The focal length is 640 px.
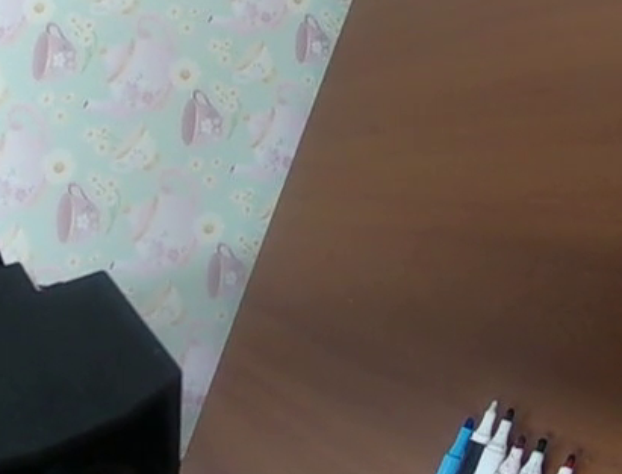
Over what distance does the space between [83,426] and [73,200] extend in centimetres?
64.7

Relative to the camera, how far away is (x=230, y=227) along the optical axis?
0.783 m

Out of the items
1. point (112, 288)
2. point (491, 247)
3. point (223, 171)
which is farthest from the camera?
point (223, 171)

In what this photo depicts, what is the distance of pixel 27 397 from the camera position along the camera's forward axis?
0.094 m

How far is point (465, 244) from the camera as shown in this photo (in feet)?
1.494

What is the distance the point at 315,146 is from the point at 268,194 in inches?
4.60

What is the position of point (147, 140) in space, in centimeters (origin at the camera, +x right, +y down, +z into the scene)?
(-19.1, -11.2, 72.6)

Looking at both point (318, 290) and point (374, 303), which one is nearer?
point (374, 303)

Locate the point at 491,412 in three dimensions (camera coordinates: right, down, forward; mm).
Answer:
(109, 107, 368)

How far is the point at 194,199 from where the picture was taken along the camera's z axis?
0.760 metres

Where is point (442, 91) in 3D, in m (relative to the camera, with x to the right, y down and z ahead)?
(0.115, -0.126, 0.540)

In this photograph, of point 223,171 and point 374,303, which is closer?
point 374,303

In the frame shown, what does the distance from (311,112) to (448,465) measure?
0.483 m

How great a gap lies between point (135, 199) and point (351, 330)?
331 millimetres

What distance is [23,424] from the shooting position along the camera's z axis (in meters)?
0.090

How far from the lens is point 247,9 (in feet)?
2.517

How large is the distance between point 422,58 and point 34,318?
540mm

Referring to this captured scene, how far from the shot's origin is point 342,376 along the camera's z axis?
0.521m

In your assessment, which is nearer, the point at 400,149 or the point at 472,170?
the point at 472,170

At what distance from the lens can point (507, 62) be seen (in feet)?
1.570

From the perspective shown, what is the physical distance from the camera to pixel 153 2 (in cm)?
71.3

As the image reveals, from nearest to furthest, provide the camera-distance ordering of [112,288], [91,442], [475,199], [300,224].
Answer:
[91,442] → [112,288] → [475,199] → [300,224]

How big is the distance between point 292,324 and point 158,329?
217mm
